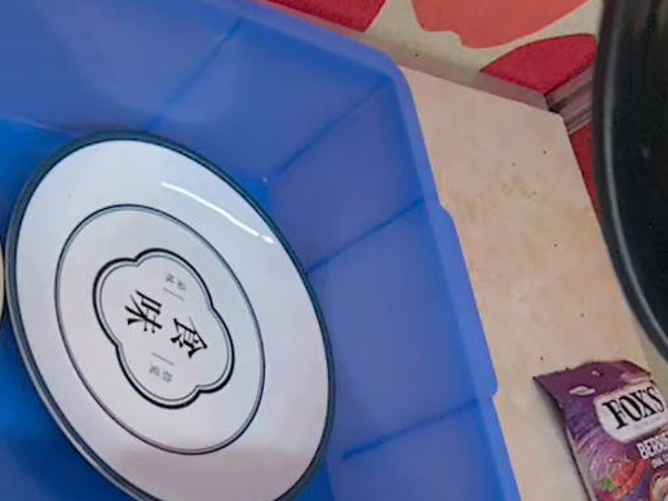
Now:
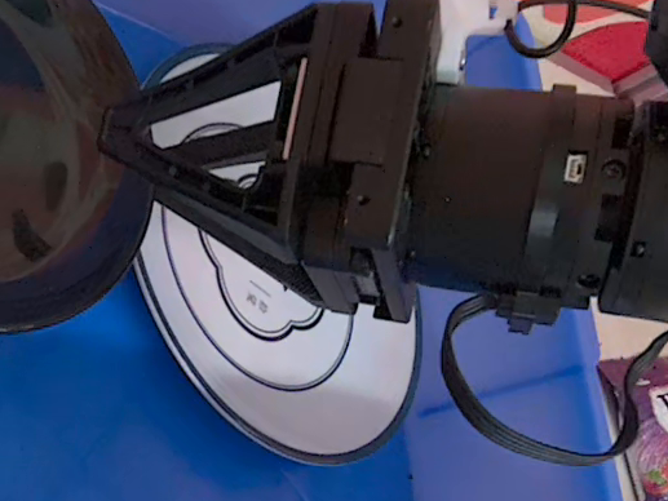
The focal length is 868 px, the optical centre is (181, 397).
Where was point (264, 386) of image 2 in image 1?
[170, 453]
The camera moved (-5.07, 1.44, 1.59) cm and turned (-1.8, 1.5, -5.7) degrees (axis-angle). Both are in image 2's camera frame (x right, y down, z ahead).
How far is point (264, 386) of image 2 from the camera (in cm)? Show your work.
Match in image 1: (170, 453)
Lens distortion: small
With the camera's turn undone = (170, 453) rotated by (1.8, -1.5, 5.7) degrees = (143, 423)
Parallax in x = 143 − 264 = -121 px
Pixels from centre = 143 − 181 = -38 px
Depth = (focal length × move right − pixels from centre × move ahead) / parallax = (868 × (-5.07) − (-38) × 1.59) / (-121) = (-4400.76 − (-60.42)) / (-121) = -4340.34 / (-121) = 35.9 cm
